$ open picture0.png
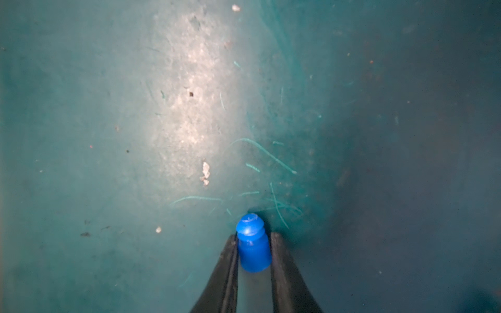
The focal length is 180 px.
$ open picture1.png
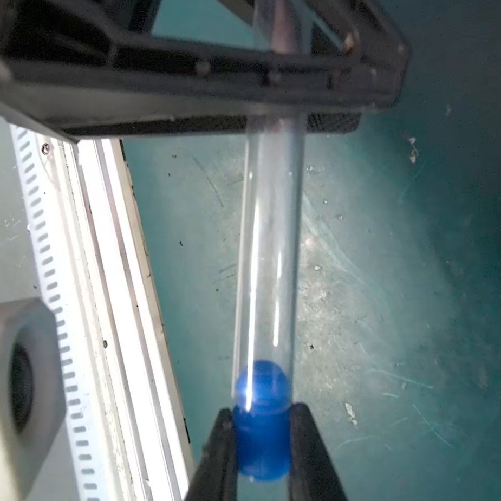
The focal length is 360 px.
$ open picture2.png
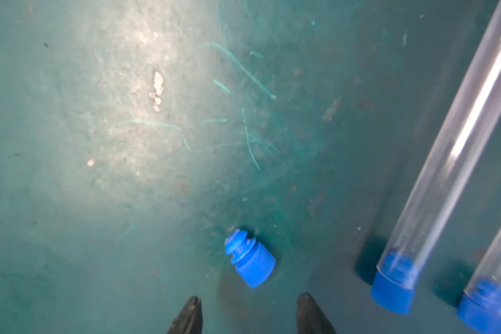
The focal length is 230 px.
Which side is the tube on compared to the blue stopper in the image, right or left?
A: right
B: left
A

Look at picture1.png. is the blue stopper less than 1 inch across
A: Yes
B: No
A

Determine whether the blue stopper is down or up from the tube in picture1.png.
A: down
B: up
A

